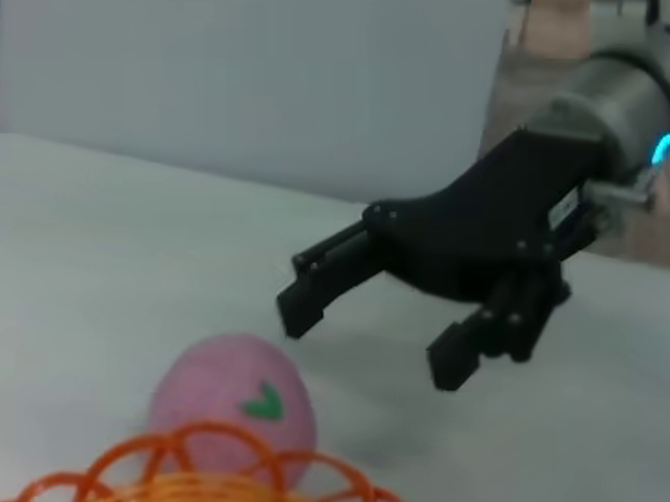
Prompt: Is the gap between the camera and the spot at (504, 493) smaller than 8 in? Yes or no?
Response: No

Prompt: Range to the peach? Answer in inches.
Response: Roughly 14.7 in

